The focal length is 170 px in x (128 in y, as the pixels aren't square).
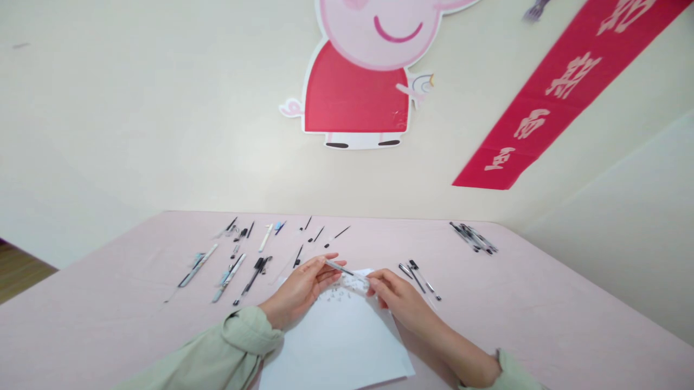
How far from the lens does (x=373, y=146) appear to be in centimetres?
42.8

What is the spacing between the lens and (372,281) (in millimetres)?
307

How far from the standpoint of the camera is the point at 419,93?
35.7 cm

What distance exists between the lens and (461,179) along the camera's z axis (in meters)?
0.541

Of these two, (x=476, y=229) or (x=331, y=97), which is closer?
(x=331, y=97)

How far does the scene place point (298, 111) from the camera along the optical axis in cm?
35.9

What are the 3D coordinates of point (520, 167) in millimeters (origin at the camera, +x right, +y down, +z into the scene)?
(542, -123, 532)

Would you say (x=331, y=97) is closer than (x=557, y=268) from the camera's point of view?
Yes

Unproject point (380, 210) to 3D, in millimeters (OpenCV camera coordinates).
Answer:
(120, 62, 604)

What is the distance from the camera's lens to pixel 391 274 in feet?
1.060

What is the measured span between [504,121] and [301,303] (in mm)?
690

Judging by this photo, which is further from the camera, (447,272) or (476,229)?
(476,229)

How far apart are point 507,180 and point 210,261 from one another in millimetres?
889

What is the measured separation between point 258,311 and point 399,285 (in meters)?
0.225

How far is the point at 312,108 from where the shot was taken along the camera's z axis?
0.357 metres

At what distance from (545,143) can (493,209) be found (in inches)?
12.47

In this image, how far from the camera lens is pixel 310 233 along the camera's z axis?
1.633 ft

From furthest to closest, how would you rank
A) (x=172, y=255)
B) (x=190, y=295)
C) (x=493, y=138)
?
(x=493, y=138), (x=172, y=255), (x=190, y=295)

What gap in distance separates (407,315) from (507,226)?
0.722 metres

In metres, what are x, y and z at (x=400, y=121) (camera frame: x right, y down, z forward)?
(0.125, -0.232, 0.392)

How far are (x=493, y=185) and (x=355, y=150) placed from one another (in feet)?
1.623

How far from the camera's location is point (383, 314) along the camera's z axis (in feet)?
1.015

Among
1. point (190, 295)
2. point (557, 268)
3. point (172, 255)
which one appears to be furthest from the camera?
point (557, 268)
